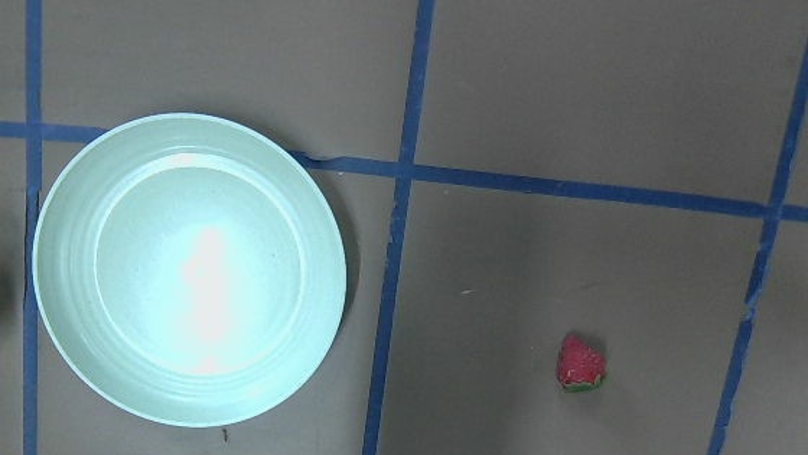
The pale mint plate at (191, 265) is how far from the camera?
The pale mint plate at (191, 265) sits about 44.2 cm away.

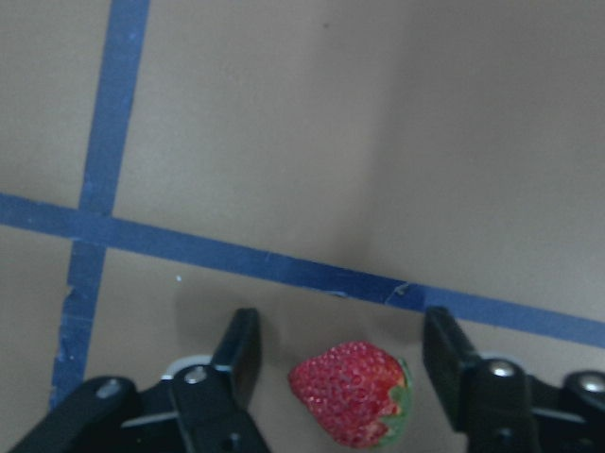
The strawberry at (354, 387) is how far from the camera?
The strawberry at (354, 387) sits about 13.2 cm away.

